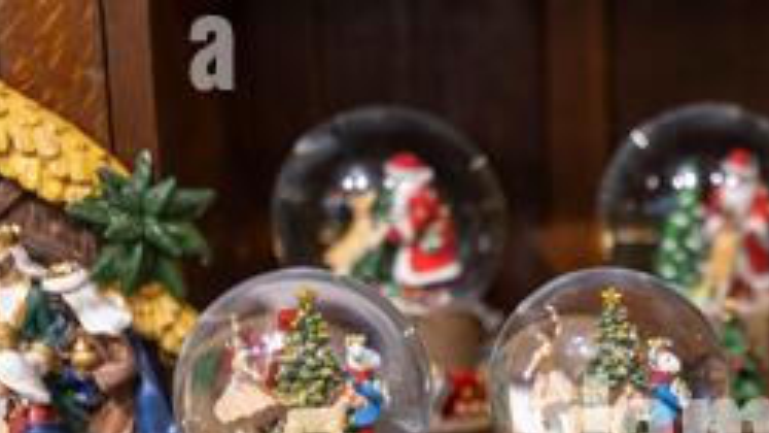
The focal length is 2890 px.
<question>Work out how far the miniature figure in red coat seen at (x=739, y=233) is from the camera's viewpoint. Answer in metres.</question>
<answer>1.22</answer>
